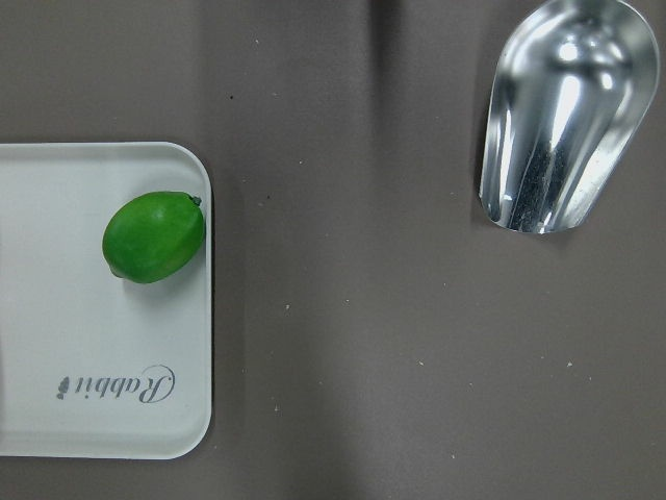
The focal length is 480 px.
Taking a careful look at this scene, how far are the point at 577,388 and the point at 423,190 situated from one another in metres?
0.18

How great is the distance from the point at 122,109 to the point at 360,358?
0.818 ft

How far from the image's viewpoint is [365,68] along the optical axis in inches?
13.46

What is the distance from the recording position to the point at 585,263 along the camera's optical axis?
0.34 metres

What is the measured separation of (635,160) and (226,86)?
29.4 cm

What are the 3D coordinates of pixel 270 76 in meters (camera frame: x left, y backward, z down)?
(0.046, -0.345, -0.123)

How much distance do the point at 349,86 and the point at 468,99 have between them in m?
0.09

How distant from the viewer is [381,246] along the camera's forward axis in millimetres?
344

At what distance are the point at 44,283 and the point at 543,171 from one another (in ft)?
1.18

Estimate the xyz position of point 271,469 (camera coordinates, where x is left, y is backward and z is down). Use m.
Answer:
(0.046, -0.350, 0.160)

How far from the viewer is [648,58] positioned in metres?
0.29

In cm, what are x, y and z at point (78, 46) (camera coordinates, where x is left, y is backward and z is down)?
(18.6, -34.9, -14.7)

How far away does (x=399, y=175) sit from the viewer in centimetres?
34.2

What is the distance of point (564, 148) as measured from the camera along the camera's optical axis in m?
0.31

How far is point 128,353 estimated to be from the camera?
1.150 feet

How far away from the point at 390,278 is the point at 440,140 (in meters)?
0.10

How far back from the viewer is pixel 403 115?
342mm

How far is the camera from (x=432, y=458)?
13.59 inches
